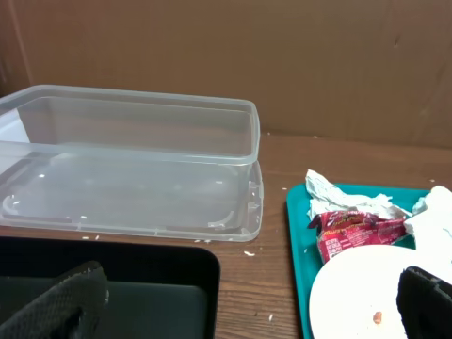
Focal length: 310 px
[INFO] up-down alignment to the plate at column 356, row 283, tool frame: Down by 5.9 inches.
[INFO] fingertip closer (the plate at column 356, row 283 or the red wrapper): The plate.
